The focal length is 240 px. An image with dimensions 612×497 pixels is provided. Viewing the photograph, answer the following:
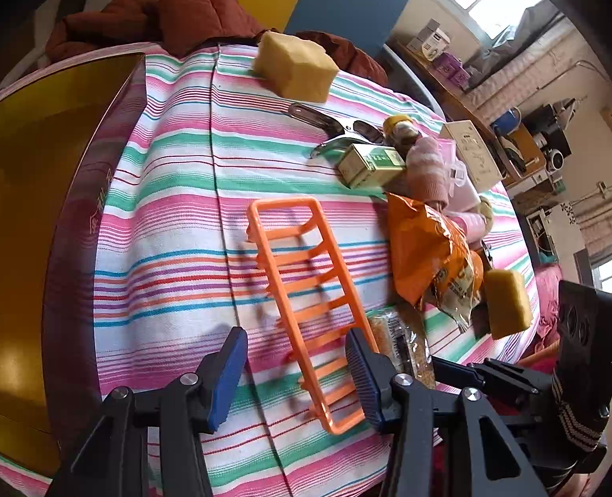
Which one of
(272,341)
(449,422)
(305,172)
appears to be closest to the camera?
(449,422)

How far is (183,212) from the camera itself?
5.28 inches

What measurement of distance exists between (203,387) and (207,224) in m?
0.099

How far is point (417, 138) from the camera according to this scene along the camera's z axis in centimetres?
22.9

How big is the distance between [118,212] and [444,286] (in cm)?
23.9

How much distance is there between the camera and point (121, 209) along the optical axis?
5.01 inches

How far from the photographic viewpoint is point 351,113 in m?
0.281

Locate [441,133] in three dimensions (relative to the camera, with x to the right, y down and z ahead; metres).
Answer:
(0.185, -0.160, 0.269)

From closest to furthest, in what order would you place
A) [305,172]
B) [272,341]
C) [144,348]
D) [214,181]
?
[144,348] < [272,341] < [214,181] < [305,172]

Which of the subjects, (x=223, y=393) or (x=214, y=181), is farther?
(x=214, y=181)

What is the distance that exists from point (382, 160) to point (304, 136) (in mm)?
78

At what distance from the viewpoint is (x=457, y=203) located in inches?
9.87

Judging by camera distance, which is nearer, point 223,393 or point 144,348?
point 223,393

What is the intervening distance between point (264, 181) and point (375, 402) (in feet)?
0.514

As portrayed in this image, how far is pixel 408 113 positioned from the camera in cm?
35.9

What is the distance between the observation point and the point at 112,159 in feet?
0.397

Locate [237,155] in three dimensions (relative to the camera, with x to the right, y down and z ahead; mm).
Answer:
(-52, -72, 173)

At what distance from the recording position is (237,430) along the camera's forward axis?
0.328 feet

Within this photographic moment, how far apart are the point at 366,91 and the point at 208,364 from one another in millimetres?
422

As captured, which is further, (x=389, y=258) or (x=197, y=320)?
(x=389, y=258)

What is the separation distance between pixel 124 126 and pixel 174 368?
0.571 ft

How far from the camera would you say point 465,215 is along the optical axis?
218mm

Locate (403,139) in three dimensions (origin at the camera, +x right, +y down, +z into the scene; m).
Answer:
(0.110, -0.124, 0.239)
